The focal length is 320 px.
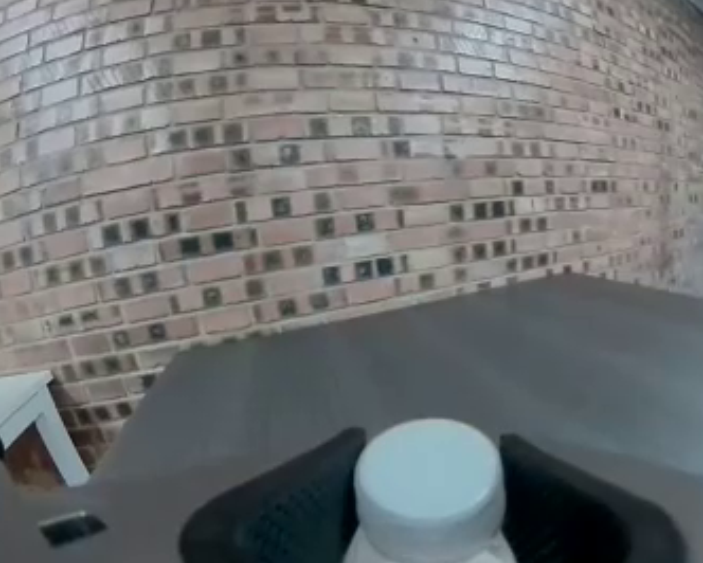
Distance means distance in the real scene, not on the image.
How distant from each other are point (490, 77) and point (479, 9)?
0.229 metres

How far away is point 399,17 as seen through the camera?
2.307 feet

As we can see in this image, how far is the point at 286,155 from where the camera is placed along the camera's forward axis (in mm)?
731

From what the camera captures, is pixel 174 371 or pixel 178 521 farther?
pixel 174 371

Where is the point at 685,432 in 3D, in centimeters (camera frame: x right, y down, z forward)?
(33.7, 16.8, 20.0)

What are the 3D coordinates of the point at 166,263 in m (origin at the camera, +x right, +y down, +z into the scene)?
(-0.433, -0.040, 0.727)

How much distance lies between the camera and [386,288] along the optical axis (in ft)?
2.712

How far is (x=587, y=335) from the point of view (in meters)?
0.467

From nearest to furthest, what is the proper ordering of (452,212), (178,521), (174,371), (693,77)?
(178,521), (174,371), (452,212), (693,77)

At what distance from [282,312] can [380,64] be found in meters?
0.668

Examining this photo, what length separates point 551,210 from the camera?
0.879m

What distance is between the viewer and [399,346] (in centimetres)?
60.3

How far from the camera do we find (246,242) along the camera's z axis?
0.751 m

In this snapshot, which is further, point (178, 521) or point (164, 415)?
point (164, 415)

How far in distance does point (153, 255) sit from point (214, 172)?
0.235 m

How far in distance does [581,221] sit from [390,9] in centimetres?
90.8

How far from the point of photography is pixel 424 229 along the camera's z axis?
818 millimetres

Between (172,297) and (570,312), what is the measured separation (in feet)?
2.991

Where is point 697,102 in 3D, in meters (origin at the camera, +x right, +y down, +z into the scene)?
(1.831, -1.025, 0.950)

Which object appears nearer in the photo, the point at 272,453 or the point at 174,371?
the point at 272,453

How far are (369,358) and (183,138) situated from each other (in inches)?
24.97

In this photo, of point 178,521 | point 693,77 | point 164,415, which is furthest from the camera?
point 693,77

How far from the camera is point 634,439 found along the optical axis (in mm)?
227
